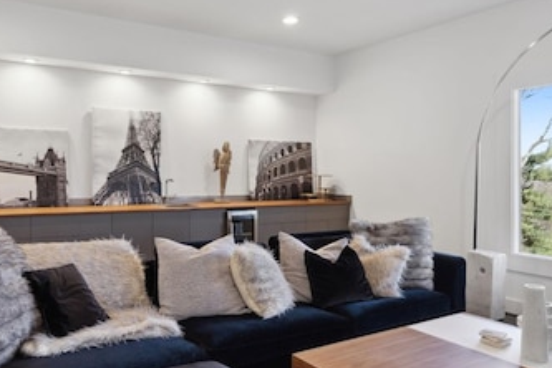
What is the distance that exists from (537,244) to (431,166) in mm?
1208

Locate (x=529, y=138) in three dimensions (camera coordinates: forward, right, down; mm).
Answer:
(4518, 2230, -418)

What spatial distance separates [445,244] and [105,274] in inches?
145

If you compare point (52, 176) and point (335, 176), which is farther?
point (335, 176)

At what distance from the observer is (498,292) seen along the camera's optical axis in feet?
14.1

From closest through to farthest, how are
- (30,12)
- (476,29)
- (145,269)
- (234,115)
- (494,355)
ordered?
(494,355), (145,269), (30,12), (476,29), (234,115)

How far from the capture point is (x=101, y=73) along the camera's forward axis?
15.7 ft

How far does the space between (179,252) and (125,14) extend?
2.74 metres

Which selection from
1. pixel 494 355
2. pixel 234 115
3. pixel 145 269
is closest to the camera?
pixel 494 355

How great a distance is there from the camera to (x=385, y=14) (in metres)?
4.72

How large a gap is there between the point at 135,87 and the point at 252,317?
3241 mm

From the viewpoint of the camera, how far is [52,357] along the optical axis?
1977 millimetres

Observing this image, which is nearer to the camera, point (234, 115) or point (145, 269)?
point (145, 269)

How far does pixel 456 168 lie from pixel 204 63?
286 centimetres

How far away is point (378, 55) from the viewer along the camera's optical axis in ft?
18.8

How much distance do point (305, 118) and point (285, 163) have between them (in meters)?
0.73

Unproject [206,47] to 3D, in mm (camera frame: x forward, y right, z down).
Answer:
(5155, -808, -1549)

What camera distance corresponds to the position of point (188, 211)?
482 centimetres

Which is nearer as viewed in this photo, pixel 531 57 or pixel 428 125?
pixel 531 57

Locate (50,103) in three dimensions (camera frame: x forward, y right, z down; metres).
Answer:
(4.48, -2.32, -0.83)

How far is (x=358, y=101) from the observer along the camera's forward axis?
19.6 feet

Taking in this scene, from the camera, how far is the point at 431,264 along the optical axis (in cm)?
372

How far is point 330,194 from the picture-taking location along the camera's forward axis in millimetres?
6277
